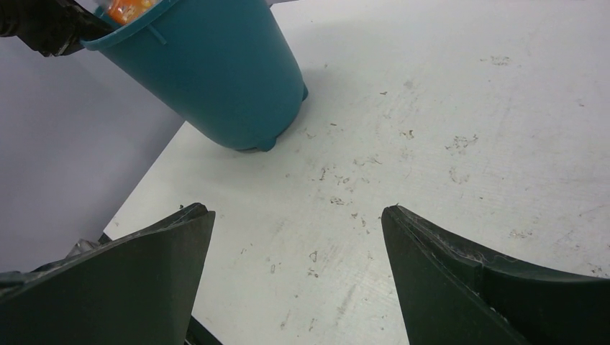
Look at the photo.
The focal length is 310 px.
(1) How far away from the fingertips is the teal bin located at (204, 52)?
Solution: 0.300 m
